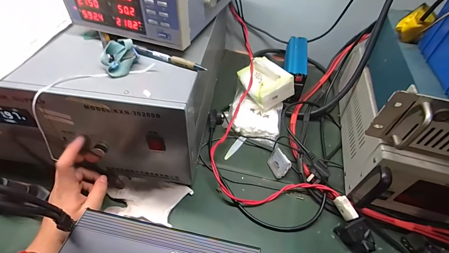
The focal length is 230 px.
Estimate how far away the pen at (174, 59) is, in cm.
35.7
